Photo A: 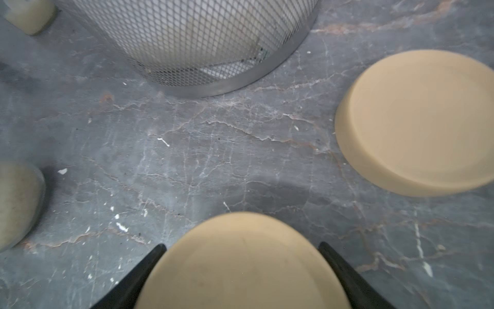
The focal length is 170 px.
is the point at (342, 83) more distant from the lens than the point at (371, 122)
yes

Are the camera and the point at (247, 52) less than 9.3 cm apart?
no

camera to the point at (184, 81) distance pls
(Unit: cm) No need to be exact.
14 cm

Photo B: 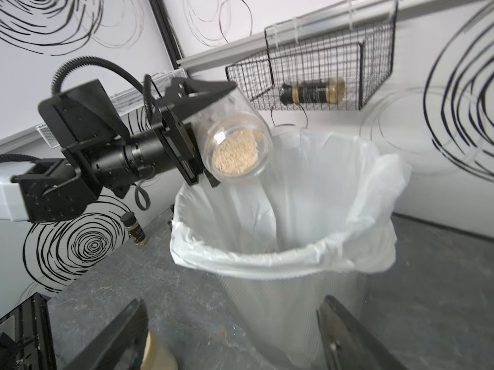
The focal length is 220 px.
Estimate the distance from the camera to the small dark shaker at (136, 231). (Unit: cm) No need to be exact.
67 cm

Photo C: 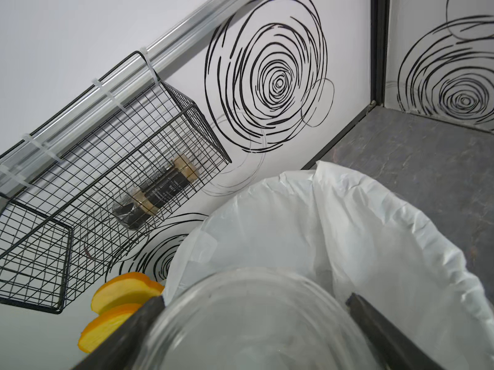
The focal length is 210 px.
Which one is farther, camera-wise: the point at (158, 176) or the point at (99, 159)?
the point at (99, 159)

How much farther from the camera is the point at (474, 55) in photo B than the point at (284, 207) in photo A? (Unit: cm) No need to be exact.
25 cm

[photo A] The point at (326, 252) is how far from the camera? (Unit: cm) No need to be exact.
9 cm

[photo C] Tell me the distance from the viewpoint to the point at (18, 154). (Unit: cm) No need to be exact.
28 cm

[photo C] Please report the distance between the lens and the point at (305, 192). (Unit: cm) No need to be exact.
23 cm

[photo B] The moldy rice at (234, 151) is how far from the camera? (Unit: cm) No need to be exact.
25 cm

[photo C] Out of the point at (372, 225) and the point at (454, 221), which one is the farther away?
the point at (454, 221)

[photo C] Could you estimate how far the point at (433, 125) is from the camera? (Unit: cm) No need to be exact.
50 cm

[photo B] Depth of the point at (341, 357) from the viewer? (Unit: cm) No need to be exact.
8 cm

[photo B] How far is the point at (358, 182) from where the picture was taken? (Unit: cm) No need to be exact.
29 cm

